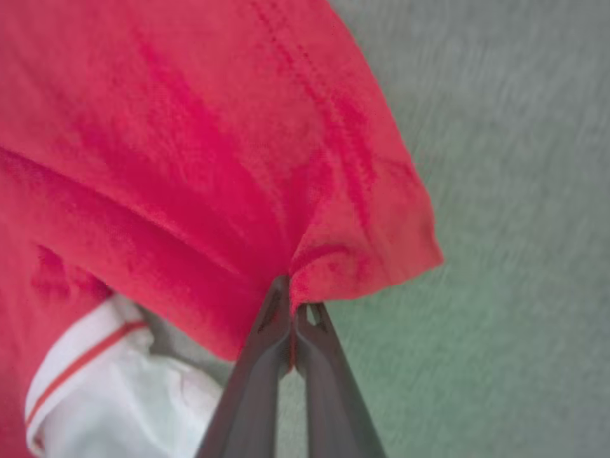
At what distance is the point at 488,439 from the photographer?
0.120 m

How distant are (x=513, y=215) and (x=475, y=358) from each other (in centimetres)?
5.1

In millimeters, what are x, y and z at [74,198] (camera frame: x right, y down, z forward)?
(-82, -11, 105)

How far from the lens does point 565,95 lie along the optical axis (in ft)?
0.308

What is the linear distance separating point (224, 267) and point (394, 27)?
3.60 inches

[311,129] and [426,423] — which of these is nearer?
[311,129]

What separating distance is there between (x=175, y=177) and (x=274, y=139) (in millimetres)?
36

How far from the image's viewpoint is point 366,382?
0.118 m

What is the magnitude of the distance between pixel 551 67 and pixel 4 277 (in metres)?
0.208

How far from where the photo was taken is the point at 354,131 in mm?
92

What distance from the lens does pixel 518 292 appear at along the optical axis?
107mm

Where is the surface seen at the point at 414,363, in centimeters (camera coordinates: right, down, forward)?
(3.9, 4.8, 11.5)

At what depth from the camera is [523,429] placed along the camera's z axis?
118 millimetres

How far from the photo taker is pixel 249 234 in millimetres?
103

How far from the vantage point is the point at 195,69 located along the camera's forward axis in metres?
0.093

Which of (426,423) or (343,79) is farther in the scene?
(426,423)
